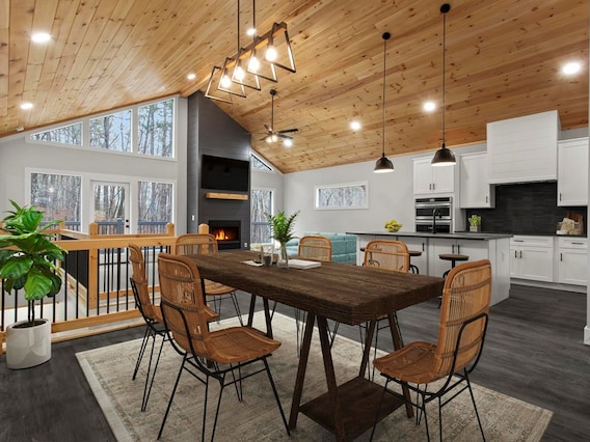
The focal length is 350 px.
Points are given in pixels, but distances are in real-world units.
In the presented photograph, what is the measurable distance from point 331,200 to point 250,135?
274 cm

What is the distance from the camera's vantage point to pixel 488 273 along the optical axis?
1579 mm

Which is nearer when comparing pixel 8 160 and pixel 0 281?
pixel 0 281

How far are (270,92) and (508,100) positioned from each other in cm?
411

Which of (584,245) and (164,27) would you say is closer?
(164,27)

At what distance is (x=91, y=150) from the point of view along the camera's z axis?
22.4 feet

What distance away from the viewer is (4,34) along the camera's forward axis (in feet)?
9.01

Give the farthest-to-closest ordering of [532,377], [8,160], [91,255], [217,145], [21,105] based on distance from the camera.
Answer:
1. [217,145]
2. [8,160]
3. [21,105]
4. [91,255]
5. [532,377]

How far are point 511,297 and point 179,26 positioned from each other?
5711 millimetres

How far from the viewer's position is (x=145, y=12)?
342cm

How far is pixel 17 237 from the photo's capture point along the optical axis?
239 centimetres

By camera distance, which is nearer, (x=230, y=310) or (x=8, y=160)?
(x=230, y=310)

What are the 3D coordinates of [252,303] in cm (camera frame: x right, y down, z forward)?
(-34, 67, 282)

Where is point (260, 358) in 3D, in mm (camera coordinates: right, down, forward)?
(-176, 689, 1747)

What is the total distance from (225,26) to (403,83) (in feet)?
9.57

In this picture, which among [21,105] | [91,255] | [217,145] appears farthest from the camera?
[217,145]

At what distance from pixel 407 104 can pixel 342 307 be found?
561 centimetres

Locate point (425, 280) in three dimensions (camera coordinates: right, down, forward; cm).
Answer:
(69, 32, 189)

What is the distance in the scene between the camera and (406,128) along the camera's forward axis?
6.78m

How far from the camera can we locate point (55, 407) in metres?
2.03

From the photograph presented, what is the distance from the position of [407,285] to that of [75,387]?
2.23m

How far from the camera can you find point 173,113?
26.4 ft

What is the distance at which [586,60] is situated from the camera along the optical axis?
4550 millimetres
